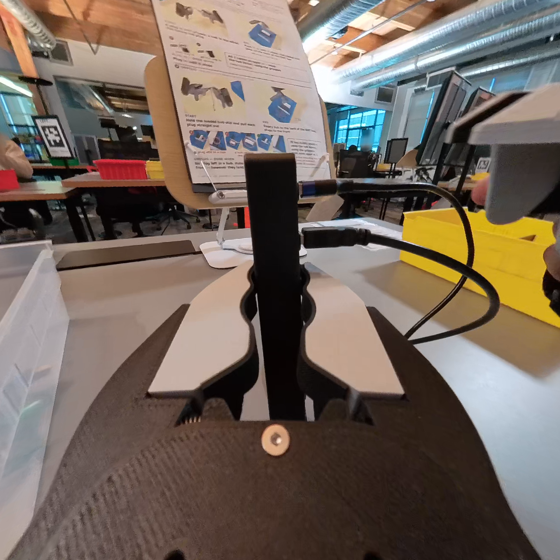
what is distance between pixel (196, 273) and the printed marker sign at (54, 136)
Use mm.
2529 mm
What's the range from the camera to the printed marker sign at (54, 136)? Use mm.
1924 mm
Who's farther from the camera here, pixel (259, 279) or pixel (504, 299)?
pixel (504, 299)
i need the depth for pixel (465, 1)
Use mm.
4027 mm
